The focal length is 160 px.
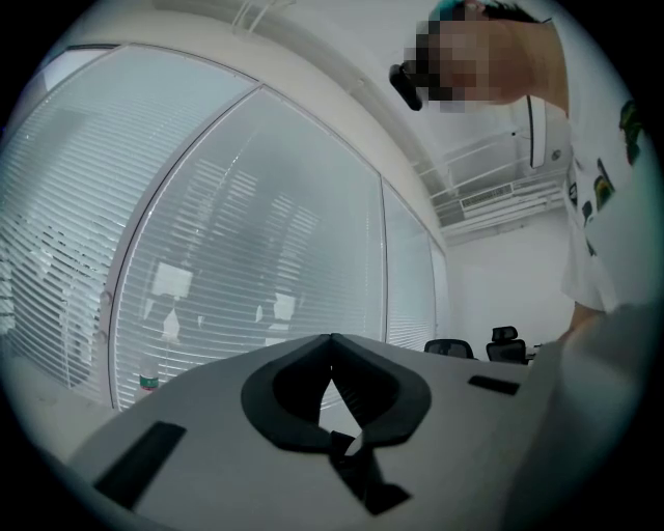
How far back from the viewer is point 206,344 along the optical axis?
12.94 inches

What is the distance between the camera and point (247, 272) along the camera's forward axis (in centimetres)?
44.9

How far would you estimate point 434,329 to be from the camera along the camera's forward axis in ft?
4.722

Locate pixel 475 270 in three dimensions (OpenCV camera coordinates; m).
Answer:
(2.643, 0.117, 2.278)

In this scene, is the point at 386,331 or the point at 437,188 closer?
the point at 386,331

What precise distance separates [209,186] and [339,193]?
2.034 feet

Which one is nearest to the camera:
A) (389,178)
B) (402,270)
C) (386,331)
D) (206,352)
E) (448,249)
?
(206,352)

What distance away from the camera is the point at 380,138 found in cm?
151.4

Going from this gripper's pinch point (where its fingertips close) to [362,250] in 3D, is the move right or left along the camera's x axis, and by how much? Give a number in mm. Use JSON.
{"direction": "right", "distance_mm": 159}

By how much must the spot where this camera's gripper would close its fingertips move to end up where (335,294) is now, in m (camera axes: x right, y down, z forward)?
(0.008, 0.076, 0.552)

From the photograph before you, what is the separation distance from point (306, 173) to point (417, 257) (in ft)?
4.044

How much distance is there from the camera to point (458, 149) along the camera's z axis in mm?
1620

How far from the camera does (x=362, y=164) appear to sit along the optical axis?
107.0 cm

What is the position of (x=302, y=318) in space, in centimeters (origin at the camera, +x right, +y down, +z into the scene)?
(-10.6, 19.9, 54.1)

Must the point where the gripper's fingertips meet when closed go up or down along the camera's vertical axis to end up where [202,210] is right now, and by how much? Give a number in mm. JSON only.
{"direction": "up", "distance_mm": 217}

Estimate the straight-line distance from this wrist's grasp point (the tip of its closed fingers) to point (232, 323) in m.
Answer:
0.423

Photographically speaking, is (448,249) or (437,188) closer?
(437,188)

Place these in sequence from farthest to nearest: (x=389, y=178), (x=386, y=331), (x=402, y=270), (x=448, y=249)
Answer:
(x=448, y=249)
(x=389, y=178)
(x=402, y=270)
(x=386, y=331)

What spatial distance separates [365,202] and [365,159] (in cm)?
47.2

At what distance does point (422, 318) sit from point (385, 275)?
2.310ft

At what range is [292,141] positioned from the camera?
0.662 metres

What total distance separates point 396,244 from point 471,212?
2138mm

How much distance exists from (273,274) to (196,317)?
0.264 meters

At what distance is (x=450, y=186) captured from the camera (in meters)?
2.155

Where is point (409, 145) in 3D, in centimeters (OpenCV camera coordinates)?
(115.1, -176.2, 185.9)

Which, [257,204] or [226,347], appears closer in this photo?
[226,347]

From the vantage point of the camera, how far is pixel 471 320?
2045 millimetres
